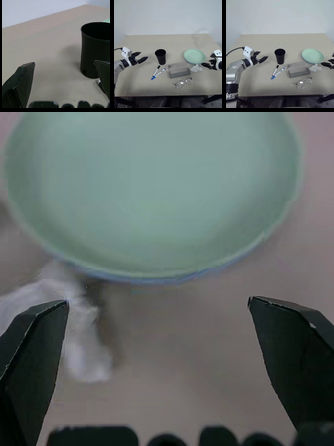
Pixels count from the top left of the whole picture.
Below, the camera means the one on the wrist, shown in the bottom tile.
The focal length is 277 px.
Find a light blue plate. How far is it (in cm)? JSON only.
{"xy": [138, 277], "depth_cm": 14.2}
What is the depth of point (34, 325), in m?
0.073
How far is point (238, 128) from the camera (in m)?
0.199
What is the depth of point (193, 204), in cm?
18.7
